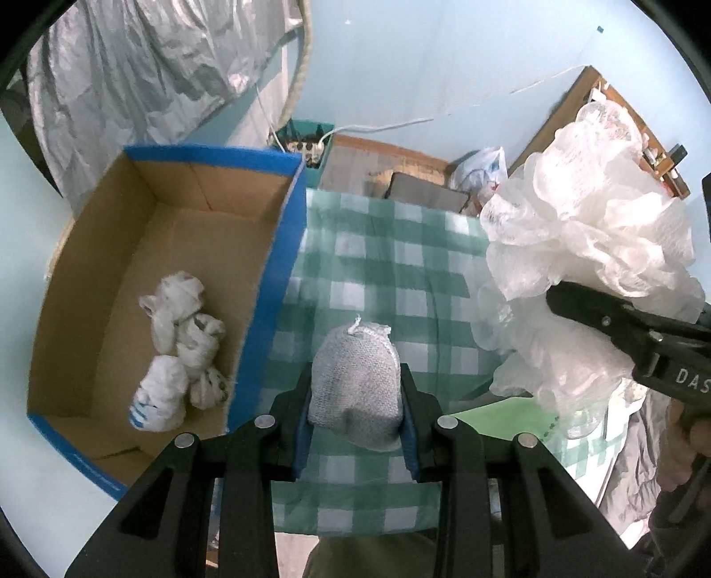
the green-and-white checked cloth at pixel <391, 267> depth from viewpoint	29.7 cm
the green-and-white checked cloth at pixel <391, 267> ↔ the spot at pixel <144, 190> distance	32.1 cm
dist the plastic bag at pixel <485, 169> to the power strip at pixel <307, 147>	81.7 cm
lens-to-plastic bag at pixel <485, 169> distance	102.4 cm
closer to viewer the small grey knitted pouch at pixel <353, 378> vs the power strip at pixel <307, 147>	the small grey knitted pouch
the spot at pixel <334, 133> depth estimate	117.4 cm
